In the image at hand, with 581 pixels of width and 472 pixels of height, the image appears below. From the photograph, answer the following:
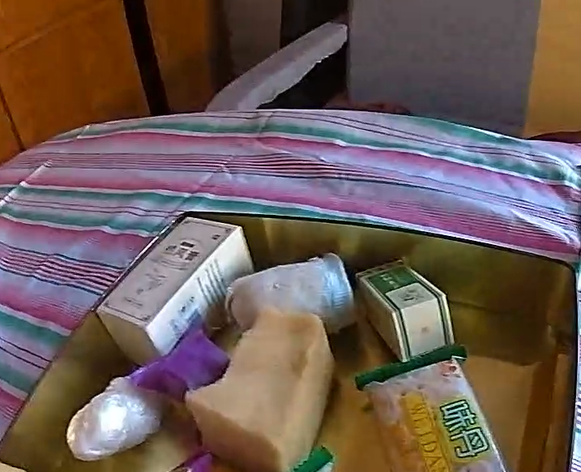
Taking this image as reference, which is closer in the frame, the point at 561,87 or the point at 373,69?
the point at 561,87

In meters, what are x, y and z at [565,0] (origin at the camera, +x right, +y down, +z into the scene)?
(0.461, -0.475, 0.755)

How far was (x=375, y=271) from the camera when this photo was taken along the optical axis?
307 mm

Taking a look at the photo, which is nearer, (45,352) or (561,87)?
(45,352)

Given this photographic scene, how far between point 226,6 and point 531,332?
1.379 metres

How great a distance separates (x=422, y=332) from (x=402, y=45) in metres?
0.842

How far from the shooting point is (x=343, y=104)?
1042mm

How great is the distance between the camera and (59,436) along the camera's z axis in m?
0.285

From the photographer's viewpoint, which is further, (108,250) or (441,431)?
(108,250)

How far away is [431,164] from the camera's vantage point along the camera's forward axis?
1.498 ft

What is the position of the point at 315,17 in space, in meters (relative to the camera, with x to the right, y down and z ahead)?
(0.033, -0.507, 1.071)

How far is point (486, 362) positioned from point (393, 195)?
0.187 metres

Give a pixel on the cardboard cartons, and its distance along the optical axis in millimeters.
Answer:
(180, 286), 306 millimeters

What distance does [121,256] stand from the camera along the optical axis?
0.436m

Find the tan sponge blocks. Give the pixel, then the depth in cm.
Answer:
(265, 396), 24.0 cm

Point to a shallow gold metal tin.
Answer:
(548, 388)

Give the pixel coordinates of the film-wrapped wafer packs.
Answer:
(447, 444)

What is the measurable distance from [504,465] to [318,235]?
0.638 ft

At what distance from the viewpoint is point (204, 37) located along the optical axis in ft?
4.309

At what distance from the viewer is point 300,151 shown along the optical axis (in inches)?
20.17

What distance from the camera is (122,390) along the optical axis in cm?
26.7
